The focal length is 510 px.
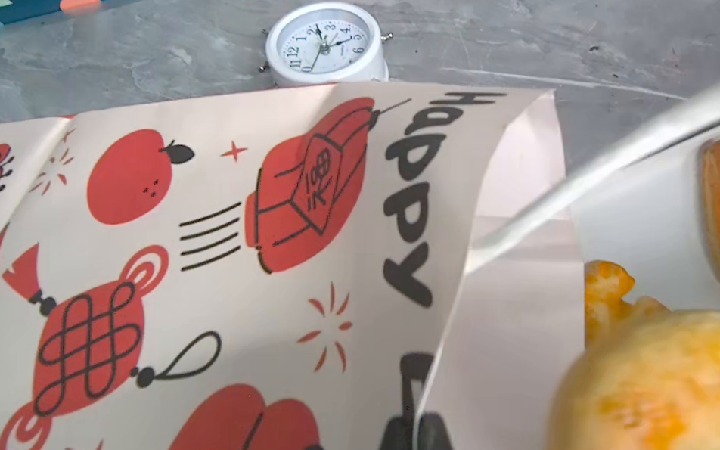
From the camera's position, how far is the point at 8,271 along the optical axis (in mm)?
220

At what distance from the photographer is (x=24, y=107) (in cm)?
39.9

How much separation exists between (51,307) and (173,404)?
2.91 inches

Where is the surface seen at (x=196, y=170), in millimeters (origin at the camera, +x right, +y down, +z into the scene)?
(-61, -21, 202)

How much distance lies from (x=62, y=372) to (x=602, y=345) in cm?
16.8

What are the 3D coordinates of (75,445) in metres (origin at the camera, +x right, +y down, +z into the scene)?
(-0.082, 0.059, 0.170)

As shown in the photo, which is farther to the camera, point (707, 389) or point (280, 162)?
point (280, 162)

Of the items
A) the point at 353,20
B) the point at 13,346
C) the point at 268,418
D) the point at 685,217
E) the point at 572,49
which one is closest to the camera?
the point at 268,418

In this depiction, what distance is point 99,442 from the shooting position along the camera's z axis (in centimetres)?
16.7

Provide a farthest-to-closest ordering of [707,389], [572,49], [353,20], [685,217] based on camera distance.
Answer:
[572,49] > [353,20] > [685,217] > [707,389]

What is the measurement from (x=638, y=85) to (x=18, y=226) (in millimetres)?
402

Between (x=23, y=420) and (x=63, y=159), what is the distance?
0.342 ft

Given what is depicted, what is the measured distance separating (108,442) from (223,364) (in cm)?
4.1

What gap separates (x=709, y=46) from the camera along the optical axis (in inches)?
15.18

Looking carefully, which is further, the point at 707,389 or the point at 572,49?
the point at 572,49

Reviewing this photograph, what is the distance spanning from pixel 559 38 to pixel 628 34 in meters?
0.063

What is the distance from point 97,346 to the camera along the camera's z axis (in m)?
0.182

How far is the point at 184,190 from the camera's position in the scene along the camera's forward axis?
7.85 inches

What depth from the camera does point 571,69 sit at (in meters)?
0.384

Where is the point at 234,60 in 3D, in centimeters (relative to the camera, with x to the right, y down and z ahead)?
(-9.9, -12.6, 40.8)

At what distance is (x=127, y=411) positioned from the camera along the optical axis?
166 mm

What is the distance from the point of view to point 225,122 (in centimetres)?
20.6

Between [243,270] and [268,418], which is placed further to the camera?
[243,270]
